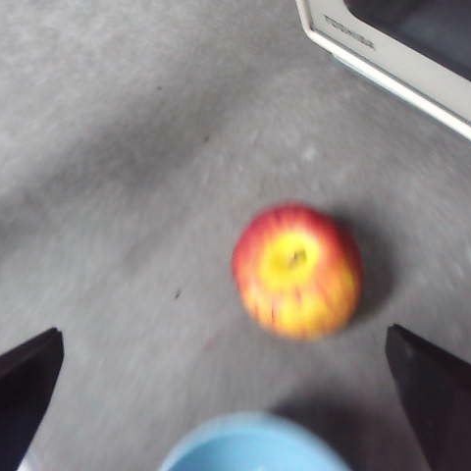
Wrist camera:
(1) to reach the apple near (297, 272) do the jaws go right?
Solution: Yep
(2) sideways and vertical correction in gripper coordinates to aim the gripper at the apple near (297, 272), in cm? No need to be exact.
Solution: right 4, then down 3
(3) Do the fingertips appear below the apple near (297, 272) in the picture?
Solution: Yep
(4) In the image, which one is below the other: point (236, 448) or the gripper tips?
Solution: Point (236, 448)
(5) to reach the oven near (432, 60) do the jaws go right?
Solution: Yep
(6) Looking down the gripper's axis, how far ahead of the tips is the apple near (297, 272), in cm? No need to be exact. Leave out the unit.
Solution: 10
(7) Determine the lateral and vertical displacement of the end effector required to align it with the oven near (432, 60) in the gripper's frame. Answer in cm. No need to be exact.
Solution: right 11, then up 7
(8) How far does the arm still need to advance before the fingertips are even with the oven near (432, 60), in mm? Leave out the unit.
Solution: 148
